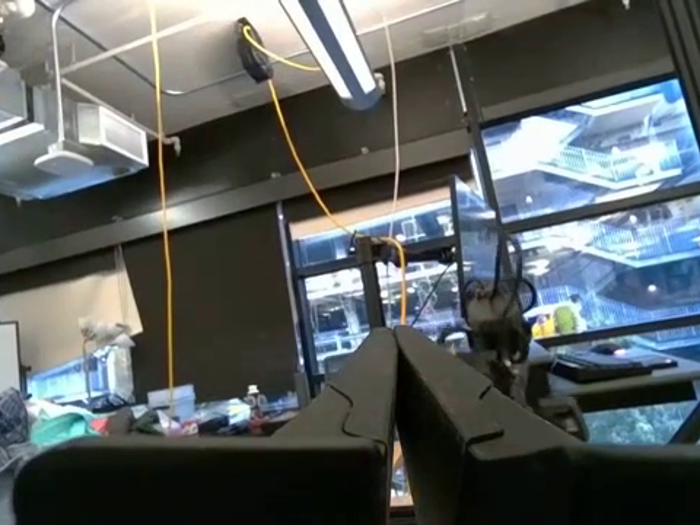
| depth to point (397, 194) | 3178 mm |
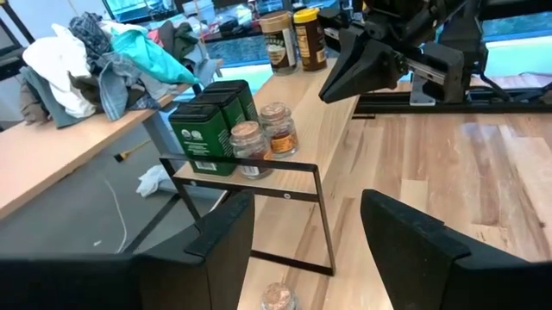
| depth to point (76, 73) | 1020 mm |
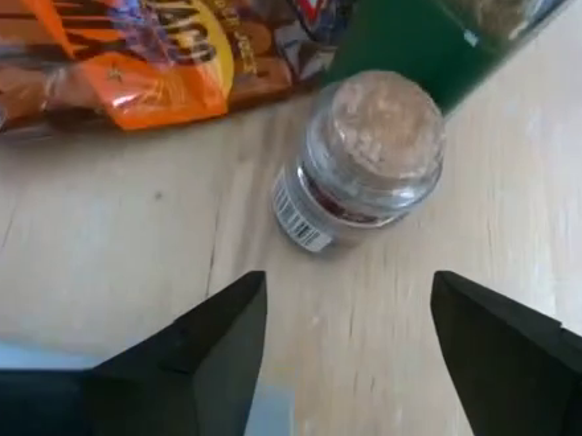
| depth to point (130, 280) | 136 mm |
